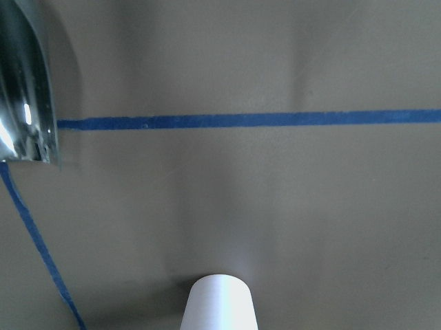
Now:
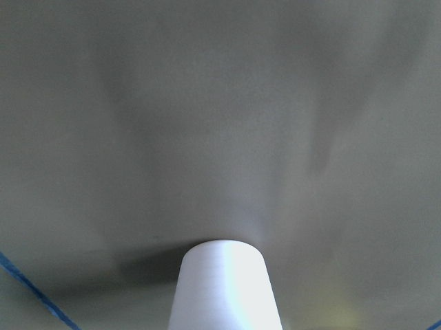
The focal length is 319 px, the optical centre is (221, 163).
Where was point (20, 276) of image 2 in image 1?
[70, 302]
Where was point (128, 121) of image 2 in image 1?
[162, 189]
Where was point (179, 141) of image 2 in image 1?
[191, 201]
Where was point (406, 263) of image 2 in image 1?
[364, 300]
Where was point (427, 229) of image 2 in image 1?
[369, 268]
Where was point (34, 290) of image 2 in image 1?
[77, 317]
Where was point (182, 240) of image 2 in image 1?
[191, 274]
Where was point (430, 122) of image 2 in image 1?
[341, 191]
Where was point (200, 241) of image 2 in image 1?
[204, 275]
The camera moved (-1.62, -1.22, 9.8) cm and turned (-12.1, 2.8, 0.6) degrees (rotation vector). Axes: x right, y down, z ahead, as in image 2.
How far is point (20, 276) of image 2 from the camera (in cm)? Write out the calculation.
Same point in image 1: (70, 302)
Lens distortion: small
Corrected for the turn = (70, 302) rotated by (12.1, -2.8, -0.6) degrees = (62, 231)
Shift in y = 231 - 276 = -45 px
Pixels from centre = 231 - 163 = 68 px
Depth = (focal length · move down - pixels from centre · move ahead) / shift = (319 · (-1.22) - 68 · 9.8) / (-45) = (-389.18 - 666.4) / (-45) = -1055.58 / (-45) = 23.5 cm
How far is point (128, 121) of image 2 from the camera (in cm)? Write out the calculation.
Same point in image 1: (162, 189)
Lens distortion: small
Corrected for the turn = (162, 189) rotated by (12.1, -2.8, -0.6) degrees = (145, 122)
Shift in x = 145 - 128 = 17 px
Pixels from centre = 145 - 221 = -76 px
Depth = (focal length · move right - pixels from centre · move ahead) / shift = (319 · (-1.62) - (-76) · 9.8) / 17 = (-516.78 - (-744.8)) / 17 = 228.02 / 17 = 13.4 cm
